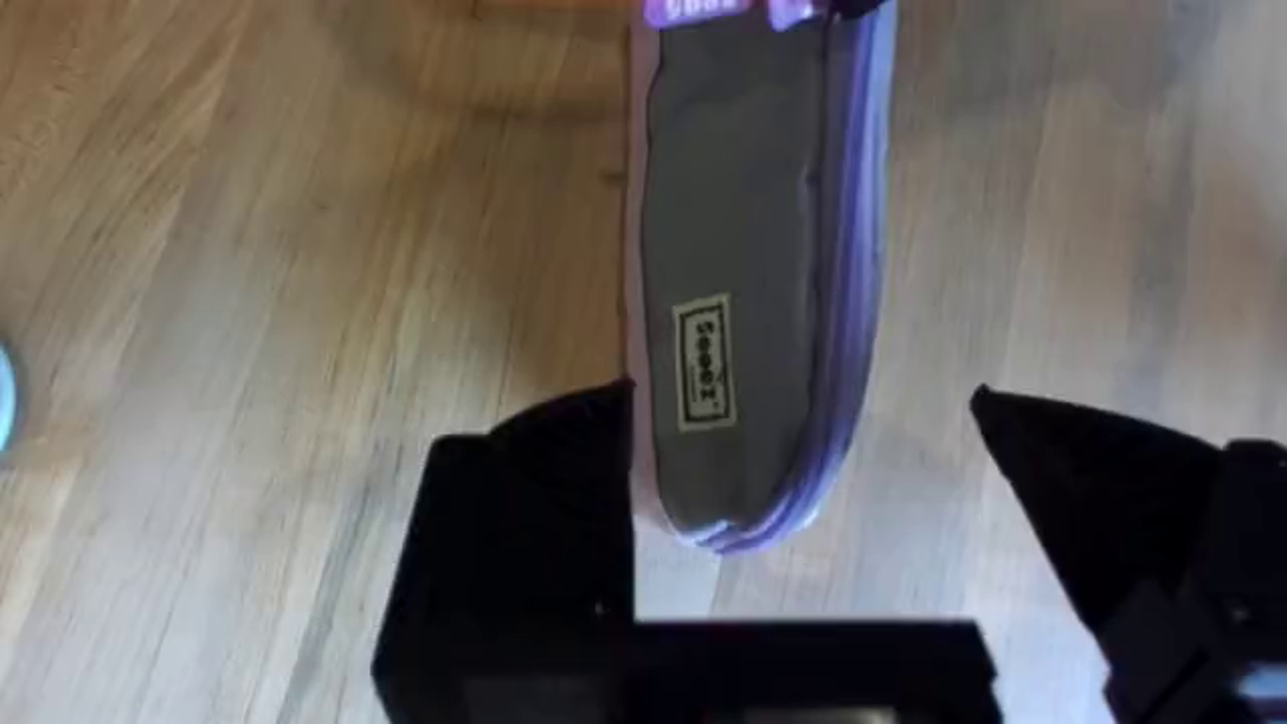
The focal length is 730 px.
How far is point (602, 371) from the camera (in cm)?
27.5
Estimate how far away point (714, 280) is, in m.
0.21
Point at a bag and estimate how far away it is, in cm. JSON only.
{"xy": [757, 99], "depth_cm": 20.3}
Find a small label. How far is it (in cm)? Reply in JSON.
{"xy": [704, 344], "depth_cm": 21.7}
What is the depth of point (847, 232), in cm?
17.9
